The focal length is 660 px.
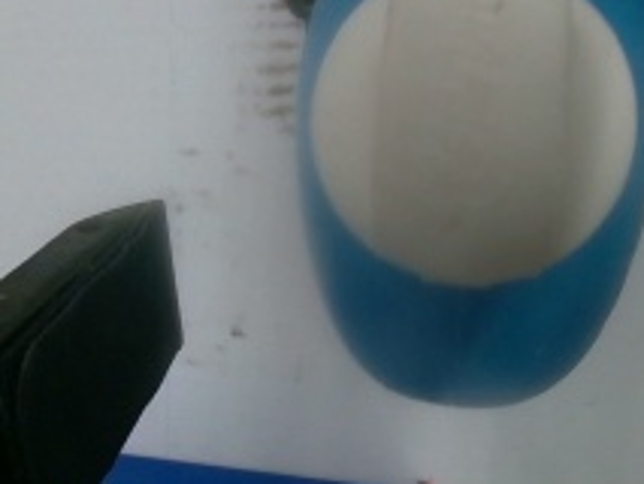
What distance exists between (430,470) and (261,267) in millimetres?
146

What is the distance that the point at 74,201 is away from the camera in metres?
0.388

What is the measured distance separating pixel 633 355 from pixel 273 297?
0.196m

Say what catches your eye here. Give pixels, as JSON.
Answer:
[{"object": "white cap", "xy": [476, 119]}]

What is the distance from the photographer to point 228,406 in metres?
0.385

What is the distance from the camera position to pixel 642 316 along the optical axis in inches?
12.92

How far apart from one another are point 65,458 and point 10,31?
0.368m

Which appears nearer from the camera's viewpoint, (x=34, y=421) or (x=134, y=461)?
(x=34, y=421)

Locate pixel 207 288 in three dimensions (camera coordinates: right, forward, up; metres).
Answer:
(-0.062, 0.378, -0.026)

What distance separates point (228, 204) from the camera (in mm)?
368

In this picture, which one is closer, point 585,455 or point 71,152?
point 585,455

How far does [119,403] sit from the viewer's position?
87 millimetres

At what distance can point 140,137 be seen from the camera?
14.73 inches

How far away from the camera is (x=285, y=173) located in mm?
359

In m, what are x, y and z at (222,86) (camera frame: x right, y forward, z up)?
(-0.053, 0.360, 0.085)

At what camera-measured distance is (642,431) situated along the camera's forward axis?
1.103 ft

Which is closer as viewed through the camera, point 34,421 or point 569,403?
point 34,421

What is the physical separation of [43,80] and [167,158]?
0.084 meters
